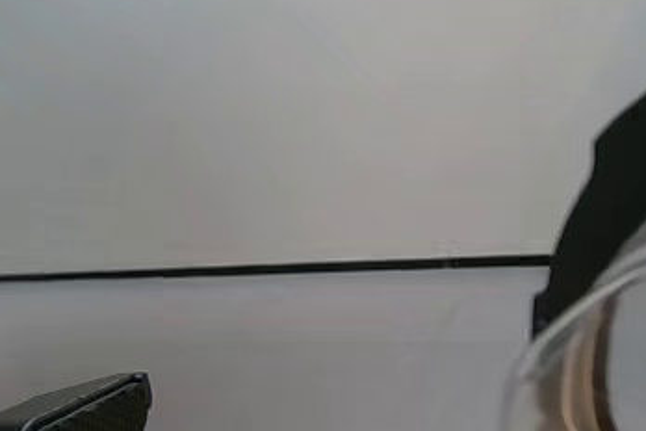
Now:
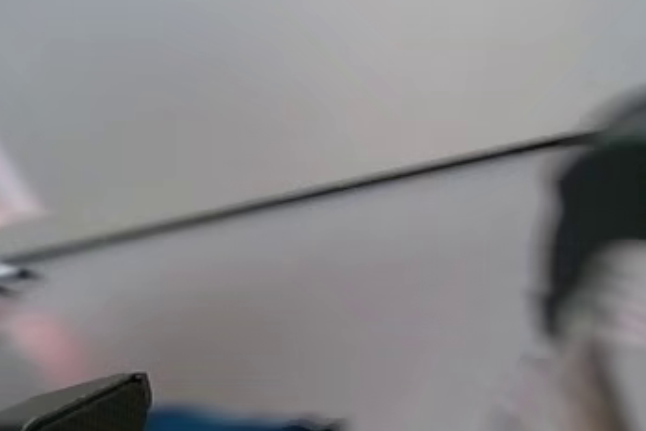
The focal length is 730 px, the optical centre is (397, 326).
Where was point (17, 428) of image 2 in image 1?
on the gripper
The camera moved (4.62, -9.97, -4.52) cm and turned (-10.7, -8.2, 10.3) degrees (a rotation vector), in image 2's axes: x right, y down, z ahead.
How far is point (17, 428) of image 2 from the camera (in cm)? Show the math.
Same point in image 1: it moves with the camera, so can't triangulate
Depth ≈ 7.9 cm
